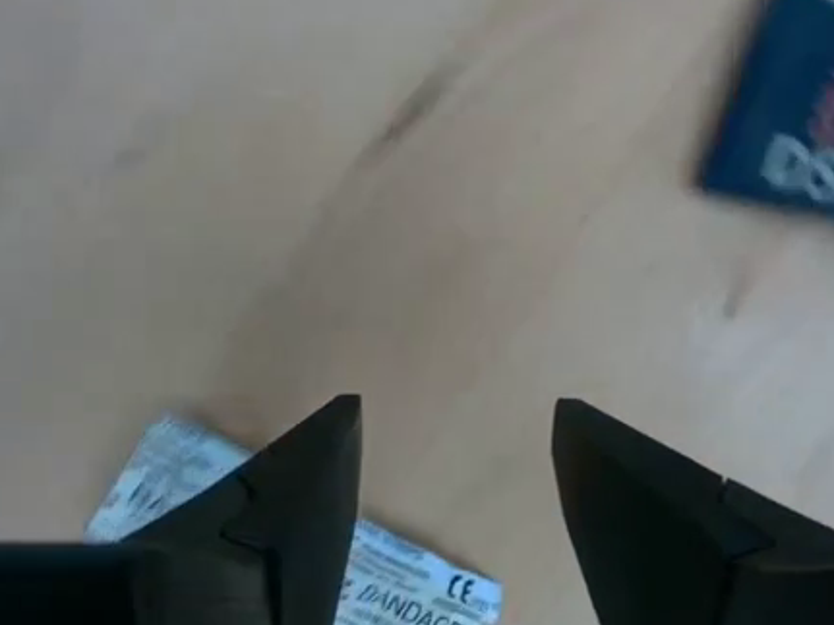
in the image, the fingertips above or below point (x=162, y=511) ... above
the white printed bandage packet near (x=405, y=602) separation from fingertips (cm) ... 5.9
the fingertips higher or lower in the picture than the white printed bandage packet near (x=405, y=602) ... higher
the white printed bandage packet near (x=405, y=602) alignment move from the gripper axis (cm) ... left 0.9 and down 5.6
